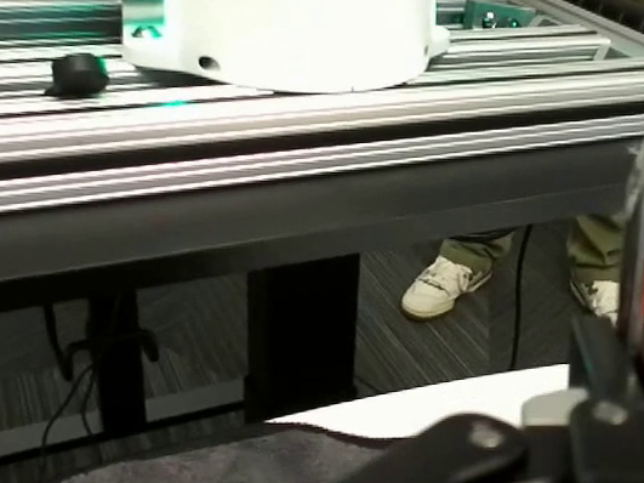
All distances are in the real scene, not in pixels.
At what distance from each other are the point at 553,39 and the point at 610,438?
0.495 m

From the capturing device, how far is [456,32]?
0.562 m

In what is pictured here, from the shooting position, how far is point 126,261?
37.2cm

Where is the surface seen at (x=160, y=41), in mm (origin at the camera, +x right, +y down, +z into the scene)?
(-80, -101, 474)

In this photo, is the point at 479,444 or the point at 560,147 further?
the point at 560,147

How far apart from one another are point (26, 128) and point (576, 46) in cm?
34.0

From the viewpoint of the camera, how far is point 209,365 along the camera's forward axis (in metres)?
1.639

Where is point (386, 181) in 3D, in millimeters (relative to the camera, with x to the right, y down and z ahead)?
(33, -30, 451)

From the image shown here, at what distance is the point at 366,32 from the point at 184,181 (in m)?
0.116

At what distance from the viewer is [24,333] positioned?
1.715 meters

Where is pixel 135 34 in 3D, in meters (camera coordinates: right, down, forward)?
(-0.094, -0.107, 0.485)

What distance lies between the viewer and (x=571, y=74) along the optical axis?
507mm

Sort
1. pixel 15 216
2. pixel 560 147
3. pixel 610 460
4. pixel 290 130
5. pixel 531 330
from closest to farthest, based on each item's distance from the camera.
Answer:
pixel 610 460, pixel 15 216, pixel 290 130, pixel 560 147, pixel 531 330

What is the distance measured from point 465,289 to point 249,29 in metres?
1.562

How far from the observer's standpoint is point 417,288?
1924mm

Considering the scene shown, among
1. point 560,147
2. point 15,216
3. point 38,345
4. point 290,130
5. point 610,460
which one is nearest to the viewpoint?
point 610,460

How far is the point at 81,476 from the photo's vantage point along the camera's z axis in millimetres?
382

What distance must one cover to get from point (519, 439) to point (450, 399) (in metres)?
0.329

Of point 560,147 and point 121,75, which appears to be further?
point 560,147

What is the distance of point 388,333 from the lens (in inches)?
72.34

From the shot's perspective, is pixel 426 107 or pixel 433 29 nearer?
pixel 426 107

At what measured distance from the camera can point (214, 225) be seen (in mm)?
402

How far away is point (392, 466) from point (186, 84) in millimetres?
365
